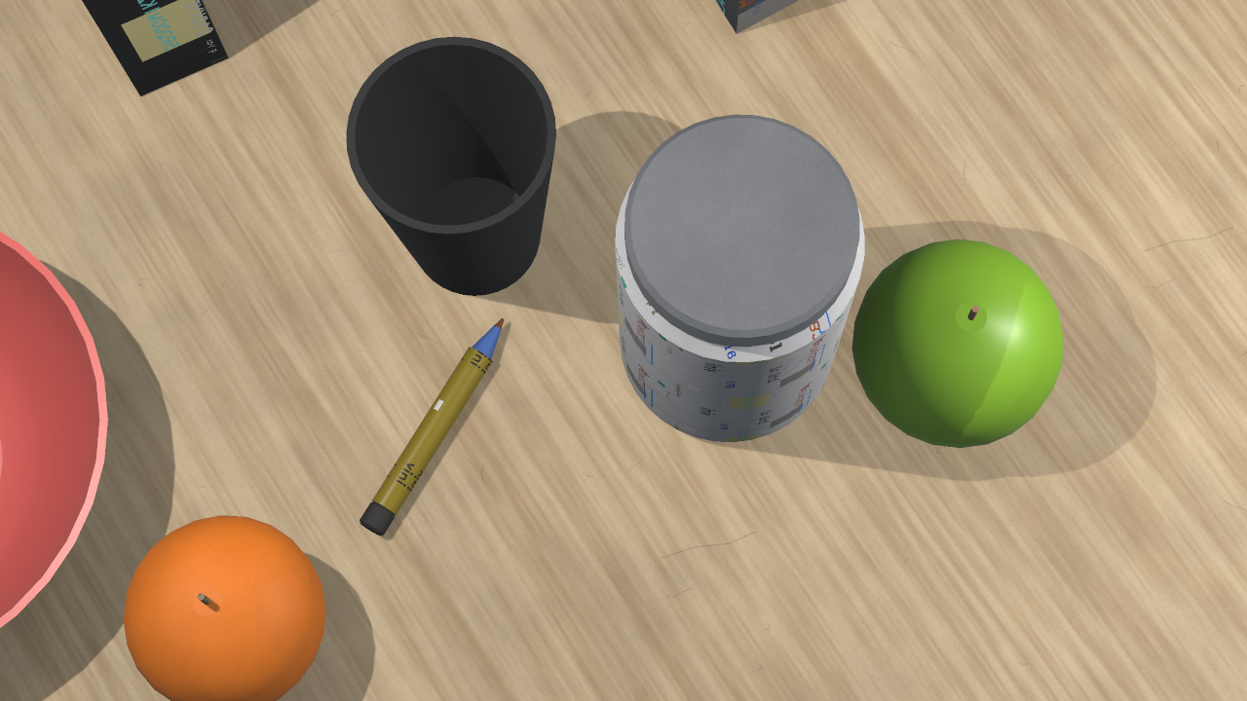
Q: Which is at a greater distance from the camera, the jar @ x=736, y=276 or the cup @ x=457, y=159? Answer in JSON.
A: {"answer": "cup"}
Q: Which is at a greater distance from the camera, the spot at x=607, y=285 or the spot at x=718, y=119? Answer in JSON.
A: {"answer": "spot at x=607, y=285"}
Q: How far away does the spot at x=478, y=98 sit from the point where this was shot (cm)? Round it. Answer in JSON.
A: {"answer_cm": 78}
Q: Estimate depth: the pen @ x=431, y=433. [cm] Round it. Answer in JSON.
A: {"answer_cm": 81}
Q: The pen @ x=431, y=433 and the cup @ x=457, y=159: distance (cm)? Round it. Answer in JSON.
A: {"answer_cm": 11}
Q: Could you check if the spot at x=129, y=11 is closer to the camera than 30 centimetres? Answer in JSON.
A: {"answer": false}
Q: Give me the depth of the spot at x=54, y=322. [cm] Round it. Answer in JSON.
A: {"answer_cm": 79}
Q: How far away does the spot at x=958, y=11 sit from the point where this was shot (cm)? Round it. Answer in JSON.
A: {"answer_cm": 86}
